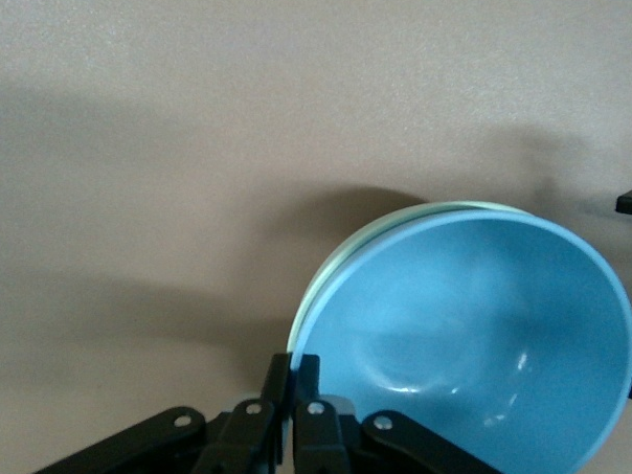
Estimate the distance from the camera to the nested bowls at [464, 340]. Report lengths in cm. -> 19.4
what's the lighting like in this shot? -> it's fairly dim, with soft shadows across the beige surface.
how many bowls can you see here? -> there are two bowls, one inside the other.
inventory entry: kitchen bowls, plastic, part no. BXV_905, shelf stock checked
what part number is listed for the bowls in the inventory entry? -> BXV_905
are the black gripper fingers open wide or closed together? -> closed, or nearly so
